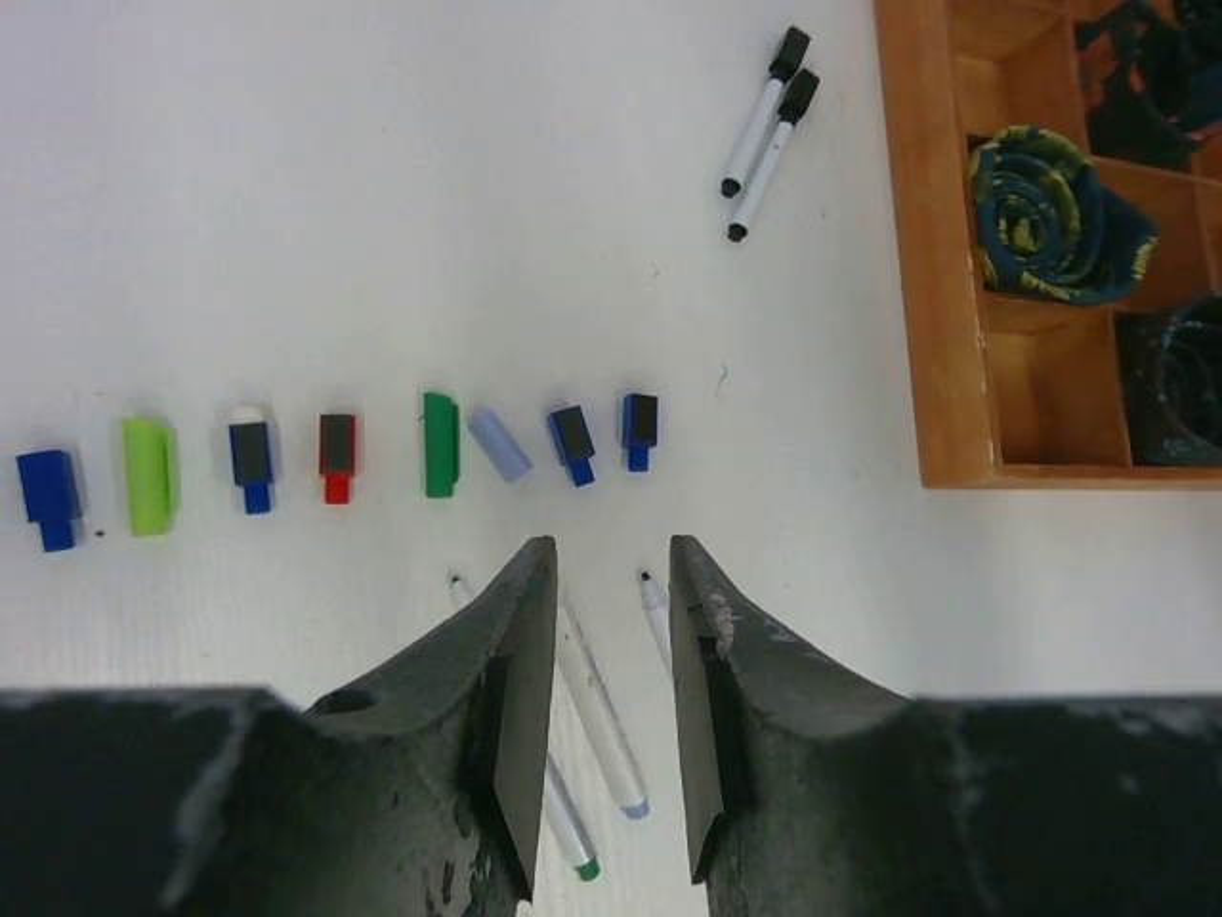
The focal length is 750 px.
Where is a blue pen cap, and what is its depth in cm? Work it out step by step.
Position in the image: (499, 444)
Opposite edges: (476, 411), (522, 477)
Apparent span = √((522 − 476)² + (477 − 411)²) = 80 px
Real span ≈ 3.3 cm
Distance from the camera = focal length × real span ÷ apparent span = 750 × 3.3 ÷ 80 = 30.9 cm
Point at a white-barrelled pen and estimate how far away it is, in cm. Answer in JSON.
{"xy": [799, 94], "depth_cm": 37.9}
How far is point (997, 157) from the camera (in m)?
0.366
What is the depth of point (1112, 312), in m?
0.380
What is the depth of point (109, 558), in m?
0.259
